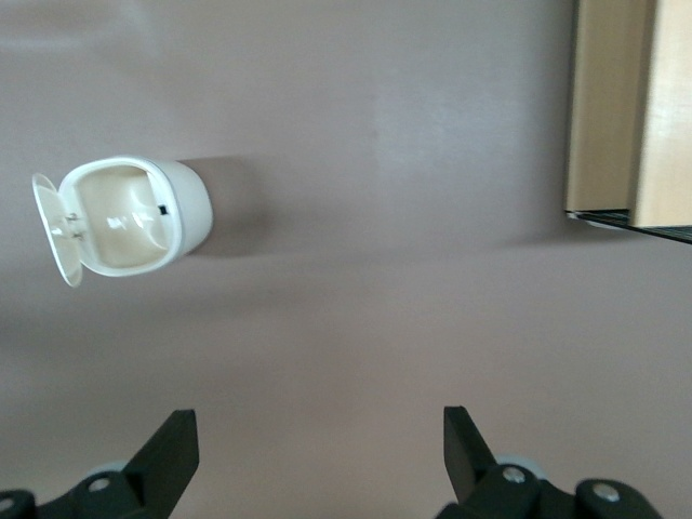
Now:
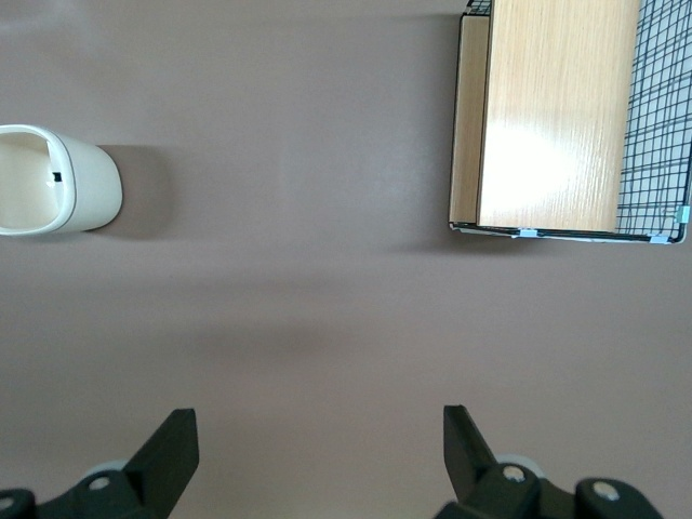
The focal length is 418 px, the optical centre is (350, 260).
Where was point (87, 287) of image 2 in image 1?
[184, 308]
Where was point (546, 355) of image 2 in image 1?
[668, 339]
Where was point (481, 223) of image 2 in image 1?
[638, 224]
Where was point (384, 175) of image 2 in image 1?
[492, 165]
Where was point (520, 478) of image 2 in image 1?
on the gripper
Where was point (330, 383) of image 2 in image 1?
[442, 383]
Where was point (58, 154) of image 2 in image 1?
[162, 186]
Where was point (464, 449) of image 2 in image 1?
on the gripper
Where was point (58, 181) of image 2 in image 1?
[164, 214]
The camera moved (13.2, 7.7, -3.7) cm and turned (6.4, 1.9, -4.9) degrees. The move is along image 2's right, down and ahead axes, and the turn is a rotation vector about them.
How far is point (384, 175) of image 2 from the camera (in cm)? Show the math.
Same point in image 1: (492, 165)
Lens distortion: small
Corrected for the turn = (492, 165) rotated by (-6.4, -1.9, 4.9) degrees = (480, 225)
Disparity in x = 480 - 384 = 96 px
Pixels from centre = 480 - 350 = 130 px
Depth = (focal length · move right - pixels from centre · move ahead) / disparity = (418 · 13.2 - 130 · (-3.7)) / 96 = (5517.6 - (-481)) / 96 = 5998.6 / 96 = 62.5 cm
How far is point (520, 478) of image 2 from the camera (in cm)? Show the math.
Same point in image 1: it moves with the camera, so can't triangulate
Depth ≈ 9.2 cm
